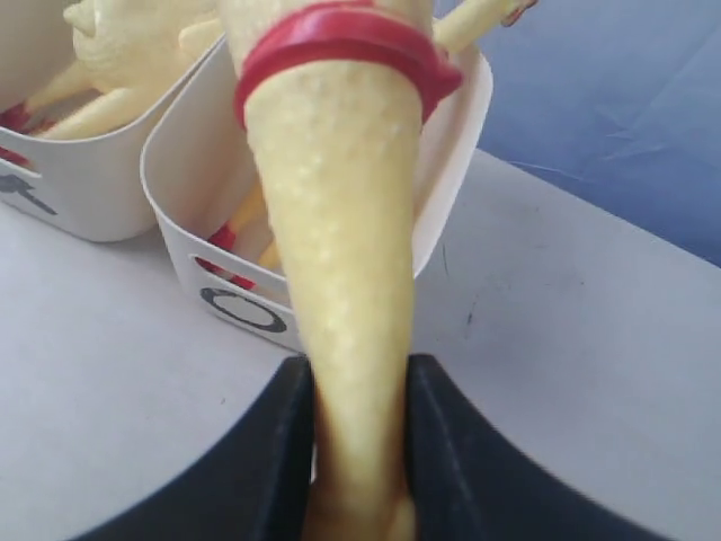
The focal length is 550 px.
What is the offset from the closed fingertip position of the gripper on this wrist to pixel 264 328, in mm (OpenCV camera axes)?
(-68, 28, 286)

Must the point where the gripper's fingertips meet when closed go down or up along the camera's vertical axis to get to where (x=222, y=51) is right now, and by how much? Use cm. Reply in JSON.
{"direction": "up", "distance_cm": 16.3}

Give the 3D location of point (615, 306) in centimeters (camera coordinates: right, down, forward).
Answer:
(23.6, 5.4, 51.2)

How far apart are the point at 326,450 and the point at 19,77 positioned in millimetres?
457

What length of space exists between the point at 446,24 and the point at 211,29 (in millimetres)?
168

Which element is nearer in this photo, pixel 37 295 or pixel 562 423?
pixel 37 295

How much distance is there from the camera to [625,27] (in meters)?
0.53

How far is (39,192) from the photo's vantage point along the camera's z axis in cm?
37.2

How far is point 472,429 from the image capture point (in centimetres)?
8.5

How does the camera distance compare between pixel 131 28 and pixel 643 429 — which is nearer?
pixel 131 28

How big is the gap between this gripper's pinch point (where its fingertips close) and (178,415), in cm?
31.2

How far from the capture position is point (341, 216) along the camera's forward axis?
4.13 inches

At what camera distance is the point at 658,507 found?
17.03 inches

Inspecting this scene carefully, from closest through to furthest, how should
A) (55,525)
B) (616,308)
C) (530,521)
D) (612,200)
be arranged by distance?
(530,521)
(55,525)
(616,308)
(612,200)

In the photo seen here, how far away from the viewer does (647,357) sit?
0.49 m

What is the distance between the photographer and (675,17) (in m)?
0.50

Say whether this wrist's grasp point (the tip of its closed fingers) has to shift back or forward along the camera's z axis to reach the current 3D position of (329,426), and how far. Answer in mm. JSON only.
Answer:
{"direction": "back", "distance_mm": 19}

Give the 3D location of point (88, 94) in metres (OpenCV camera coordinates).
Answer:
(-0.210, -0.119, 0.436)

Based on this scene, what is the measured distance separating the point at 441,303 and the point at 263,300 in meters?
0.18

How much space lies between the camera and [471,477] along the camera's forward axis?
72 mm

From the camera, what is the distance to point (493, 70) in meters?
0.64

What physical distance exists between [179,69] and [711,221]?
1.932ft

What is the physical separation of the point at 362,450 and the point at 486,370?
37.9 centimetres

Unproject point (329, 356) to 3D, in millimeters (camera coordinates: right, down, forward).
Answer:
(-5, 20, 102)

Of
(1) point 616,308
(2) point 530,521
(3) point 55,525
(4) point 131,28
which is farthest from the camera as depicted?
(1) point 616,308

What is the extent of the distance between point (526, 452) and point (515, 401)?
0.04 m
